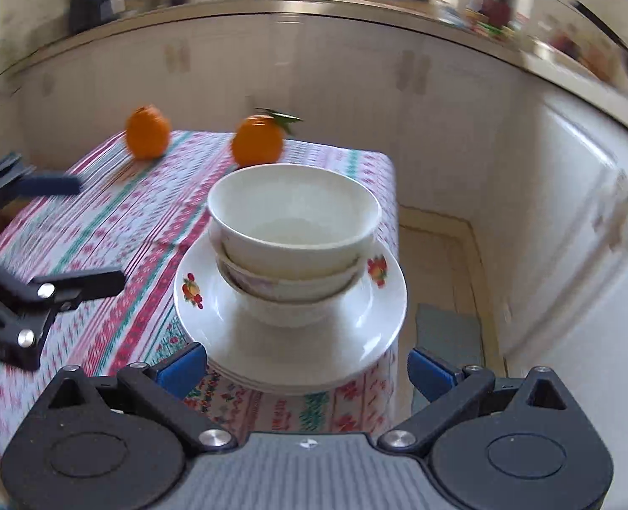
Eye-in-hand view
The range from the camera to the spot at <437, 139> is 100.4cm.
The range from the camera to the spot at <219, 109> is 106.4cm.
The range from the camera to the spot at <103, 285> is 13.3cm.
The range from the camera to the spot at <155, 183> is 40.5cm.
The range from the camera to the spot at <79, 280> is 11.9cm.
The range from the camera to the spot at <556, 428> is 4.4cm.
